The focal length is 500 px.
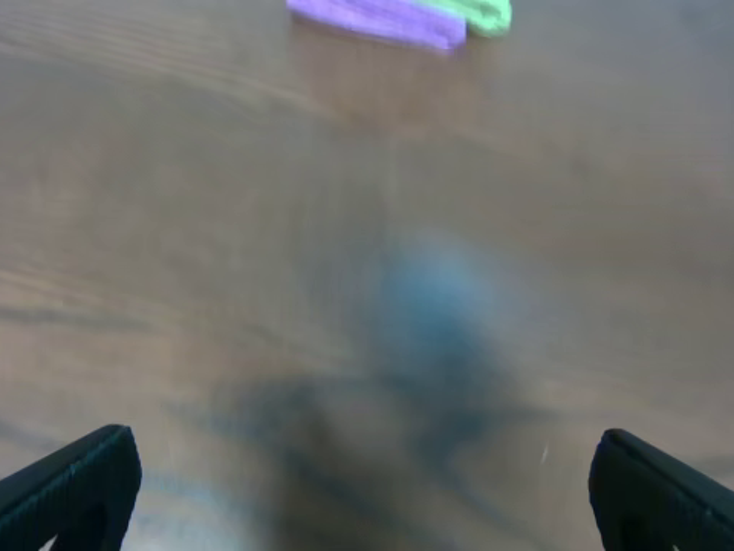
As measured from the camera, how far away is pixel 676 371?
0.288 metres

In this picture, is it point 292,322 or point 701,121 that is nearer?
point 292,322

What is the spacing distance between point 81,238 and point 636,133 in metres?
0.398

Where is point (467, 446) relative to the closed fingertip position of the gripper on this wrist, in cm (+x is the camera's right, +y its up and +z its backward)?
(5.3, -5.2, -15.6)

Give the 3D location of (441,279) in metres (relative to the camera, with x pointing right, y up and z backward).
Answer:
(0.044, -0.002, -0.298)

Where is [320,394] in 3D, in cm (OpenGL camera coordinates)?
(-2.4, -6.1, -25.5)

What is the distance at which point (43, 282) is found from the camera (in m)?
0.265

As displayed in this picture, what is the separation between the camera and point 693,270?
327mm

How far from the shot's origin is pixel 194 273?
279 millimetres

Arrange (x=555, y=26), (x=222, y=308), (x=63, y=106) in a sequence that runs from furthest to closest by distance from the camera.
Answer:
(x=555, y=26) > (x=63, y=106) > (x=222, y=308)

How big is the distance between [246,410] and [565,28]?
16.88 inches

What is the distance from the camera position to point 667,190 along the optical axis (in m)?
0.360

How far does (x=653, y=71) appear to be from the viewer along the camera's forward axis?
432 mm

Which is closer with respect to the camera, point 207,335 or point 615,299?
point 207,335

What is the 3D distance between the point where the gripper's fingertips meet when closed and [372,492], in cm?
15.6

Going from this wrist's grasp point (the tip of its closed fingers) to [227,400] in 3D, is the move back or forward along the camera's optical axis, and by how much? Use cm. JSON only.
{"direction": "forward", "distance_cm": 15.2}

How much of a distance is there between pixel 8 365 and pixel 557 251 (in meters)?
0.316

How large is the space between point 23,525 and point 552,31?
503 mm

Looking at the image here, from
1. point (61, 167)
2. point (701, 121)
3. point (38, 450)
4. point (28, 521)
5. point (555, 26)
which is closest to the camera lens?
point (28, 521)

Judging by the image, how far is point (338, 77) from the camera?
37.7cm

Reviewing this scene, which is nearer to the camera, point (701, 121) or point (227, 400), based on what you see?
point (227, 400)

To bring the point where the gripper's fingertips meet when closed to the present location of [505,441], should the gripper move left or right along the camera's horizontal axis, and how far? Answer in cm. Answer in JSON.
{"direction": "right", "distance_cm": 7.3}

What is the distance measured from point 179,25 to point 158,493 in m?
0.343

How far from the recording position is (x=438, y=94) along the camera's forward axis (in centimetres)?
38.1

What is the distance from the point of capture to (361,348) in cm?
27.0

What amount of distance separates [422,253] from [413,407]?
0.096m

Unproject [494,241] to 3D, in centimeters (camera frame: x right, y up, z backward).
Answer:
(8.1, 2.2, -31.7)
